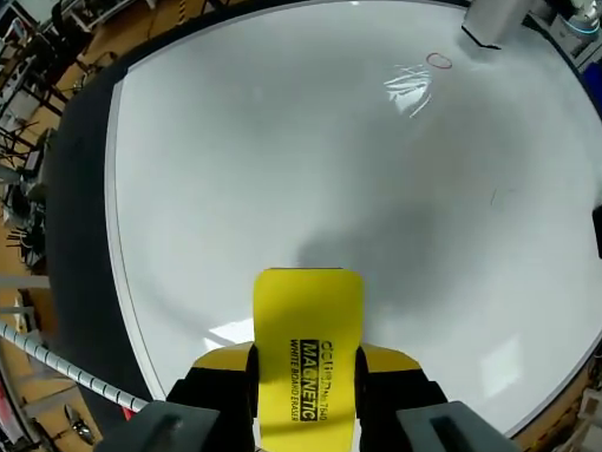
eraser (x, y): [307, 364]
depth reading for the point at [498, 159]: 18 centimetres
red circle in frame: 1
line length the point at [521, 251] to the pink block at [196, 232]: can't see any pink block
